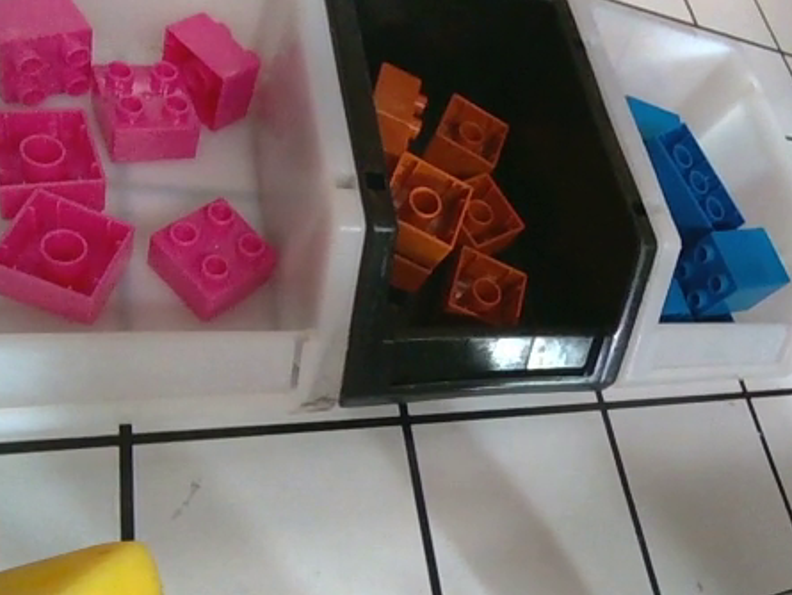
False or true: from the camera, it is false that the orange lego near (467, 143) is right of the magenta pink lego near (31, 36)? false
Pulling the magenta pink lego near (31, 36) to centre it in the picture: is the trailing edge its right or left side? left
